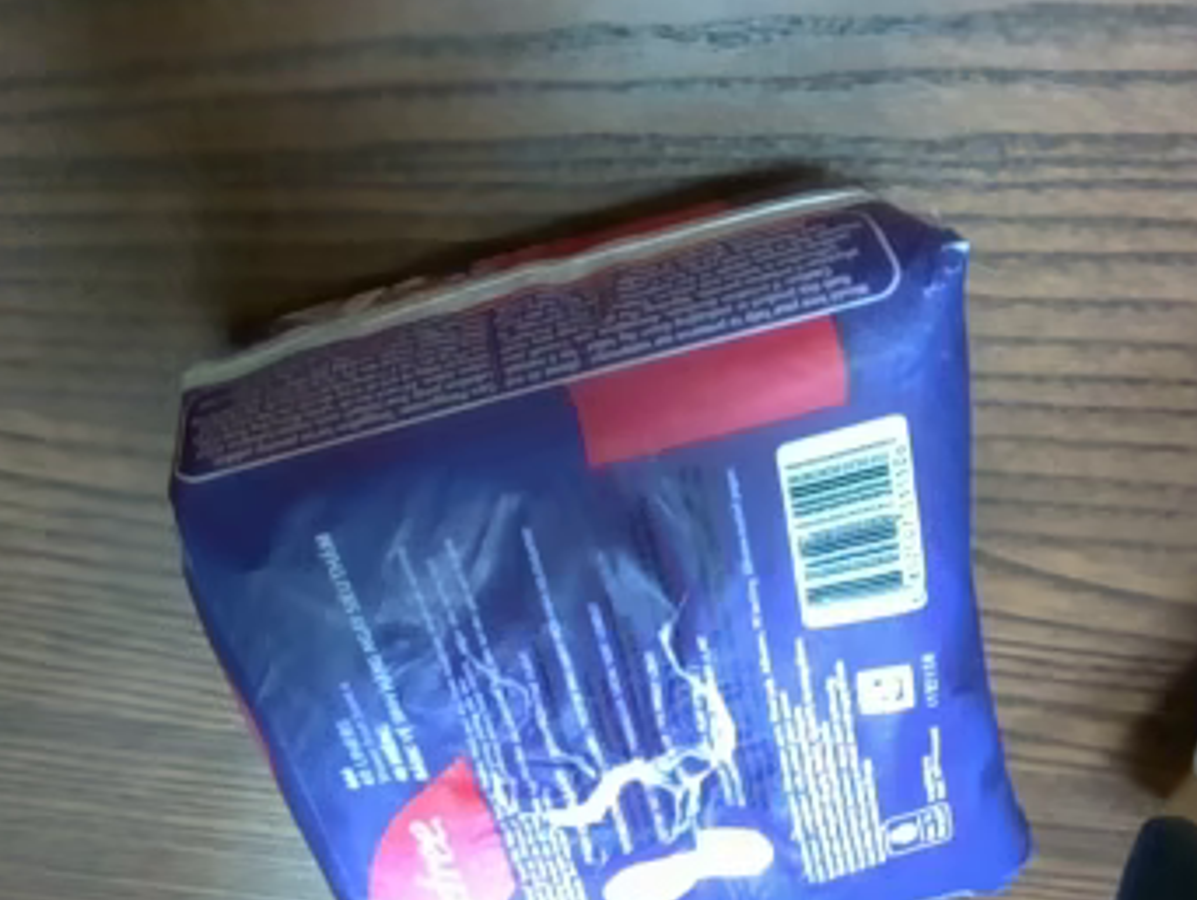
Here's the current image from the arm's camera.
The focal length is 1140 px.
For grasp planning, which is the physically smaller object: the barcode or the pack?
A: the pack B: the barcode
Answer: B
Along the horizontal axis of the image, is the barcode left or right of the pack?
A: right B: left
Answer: A
